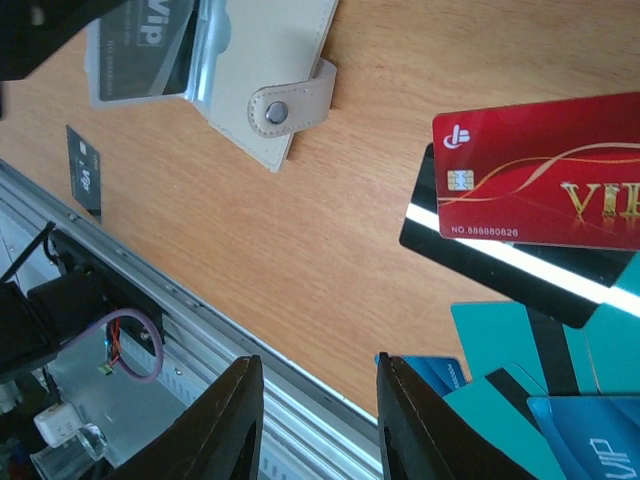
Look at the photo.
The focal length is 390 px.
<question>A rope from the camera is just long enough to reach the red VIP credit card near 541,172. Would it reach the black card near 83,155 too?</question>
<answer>no</answer>
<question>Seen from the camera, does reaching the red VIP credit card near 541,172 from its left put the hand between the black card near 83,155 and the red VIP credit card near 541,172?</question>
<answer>yes</answer>
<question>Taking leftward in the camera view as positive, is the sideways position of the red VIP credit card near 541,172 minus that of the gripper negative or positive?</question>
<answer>negative</answer>
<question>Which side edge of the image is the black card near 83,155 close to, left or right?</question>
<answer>left</answer>
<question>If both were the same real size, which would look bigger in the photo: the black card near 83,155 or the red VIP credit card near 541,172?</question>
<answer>the red VIP credit card</answer>
